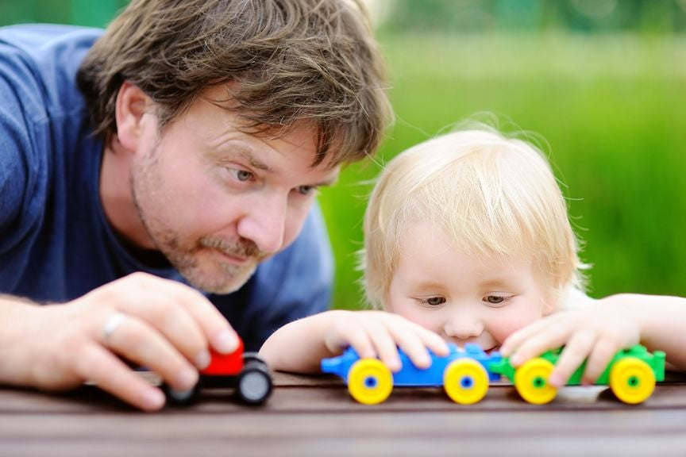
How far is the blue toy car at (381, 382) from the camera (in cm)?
95.4
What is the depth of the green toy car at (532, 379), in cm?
95.9
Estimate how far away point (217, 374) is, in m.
0.93
